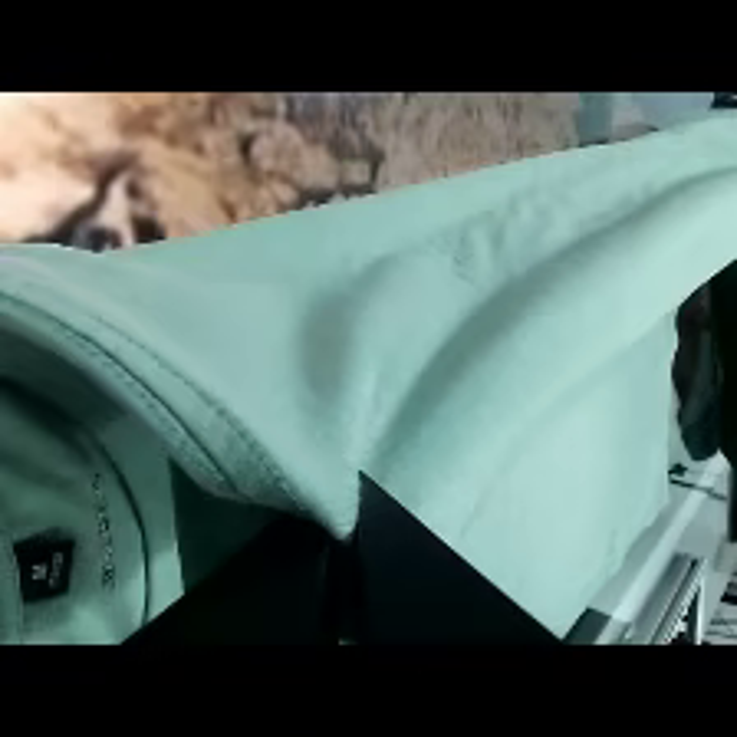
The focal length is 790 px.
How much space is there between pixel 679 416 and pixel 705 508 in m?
0.21

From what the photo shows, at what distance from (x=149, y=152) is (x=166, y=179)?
1.2 cm

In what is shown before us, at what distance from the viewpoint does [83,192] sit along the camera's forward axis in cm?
27.8

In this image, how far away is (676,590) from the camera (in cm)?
87.3

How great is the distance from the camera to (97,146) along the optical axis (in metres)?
0.28

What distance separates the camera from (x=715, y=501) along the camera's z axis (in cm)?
103.6

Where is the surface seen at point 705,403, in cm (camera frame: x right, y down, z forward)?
(41.6, 2.5, 90.5)

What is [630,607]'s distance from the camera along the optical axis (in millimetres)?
731

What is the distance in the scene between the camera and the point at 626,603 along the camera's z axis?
722 mm

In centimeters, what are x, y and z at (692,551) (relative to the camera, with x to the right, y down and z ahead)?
(42.3, 20.6, 95.7)

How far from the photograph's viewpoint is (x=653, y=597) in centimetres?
85.0

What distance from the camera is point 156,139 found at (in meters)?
0.30

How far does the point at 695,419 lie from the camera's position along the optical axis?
35.36 inches

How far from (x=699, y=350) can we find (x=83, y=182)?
2.470 feet

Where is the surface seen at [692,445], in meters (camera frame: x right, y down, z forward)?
(0.401, 0.074, 0.907)
